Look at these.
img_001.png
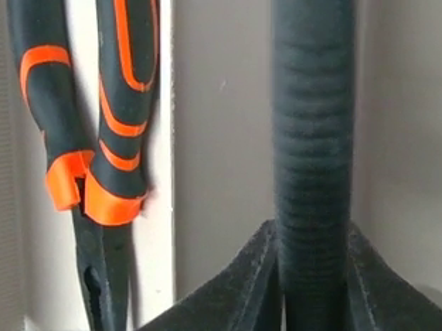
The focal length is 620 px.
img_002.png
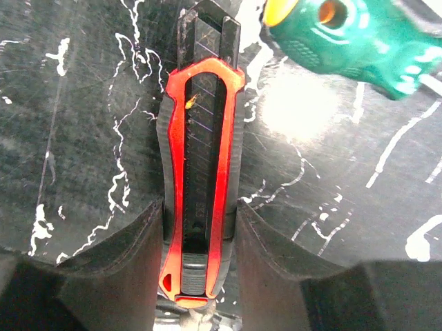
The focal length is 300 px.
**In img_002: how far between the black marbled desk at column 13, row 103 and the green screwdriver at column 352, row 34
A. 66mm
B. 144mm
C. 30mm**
B

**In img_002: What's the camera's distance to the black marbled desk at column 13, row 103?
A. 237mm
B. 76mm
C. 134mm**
C

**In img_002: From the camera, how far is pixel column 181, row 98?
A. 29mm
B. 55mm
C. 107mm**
C

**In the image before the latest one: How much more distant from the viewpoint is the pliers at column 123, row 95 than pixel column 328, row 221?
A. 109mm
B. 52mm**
A

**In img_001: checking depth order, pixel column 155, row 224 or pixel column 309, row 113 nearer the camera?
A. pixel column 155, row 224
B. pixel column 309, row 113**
B

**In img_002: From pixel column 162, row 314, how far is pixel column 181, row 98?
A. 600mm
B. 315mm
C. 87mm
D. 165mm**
D

